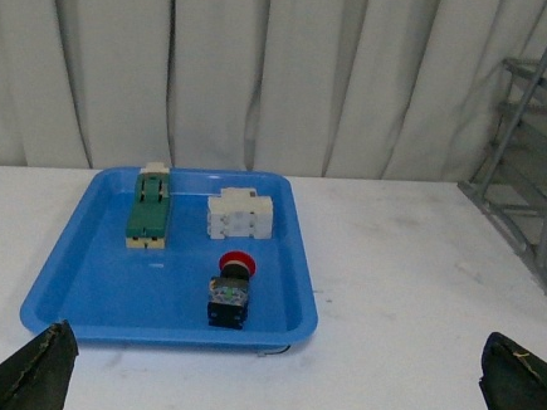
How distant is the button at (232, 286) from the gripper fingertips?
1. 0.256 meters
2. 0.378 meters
2
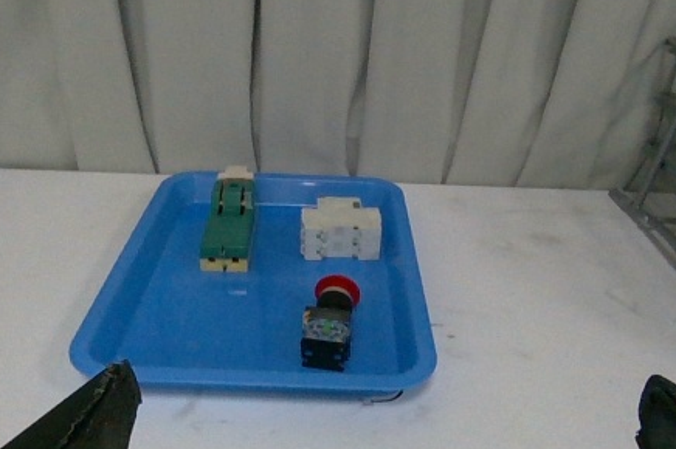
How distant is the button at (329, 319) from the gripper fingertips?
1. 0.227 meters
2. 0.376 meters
2
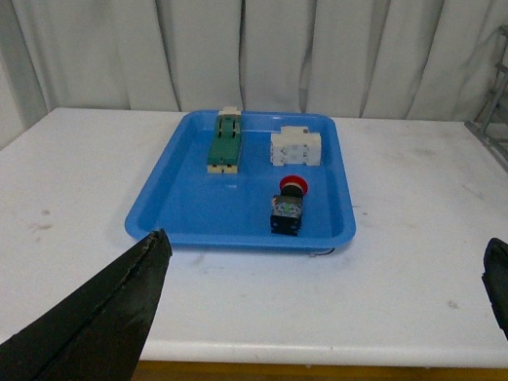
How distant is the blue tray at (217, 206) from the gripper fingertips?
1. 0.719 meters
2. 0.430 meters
2
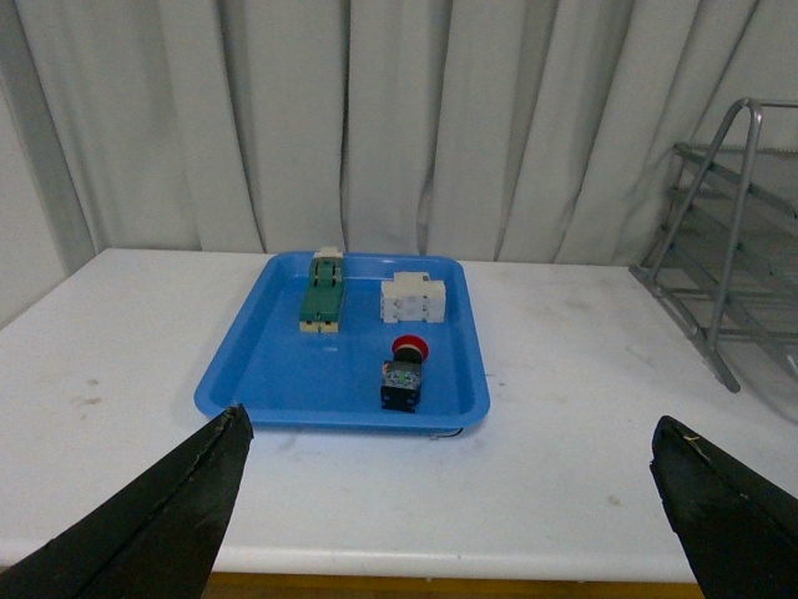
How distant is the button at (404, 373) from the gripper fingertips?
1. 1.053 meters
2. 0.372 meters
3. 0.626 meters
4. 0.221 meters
2
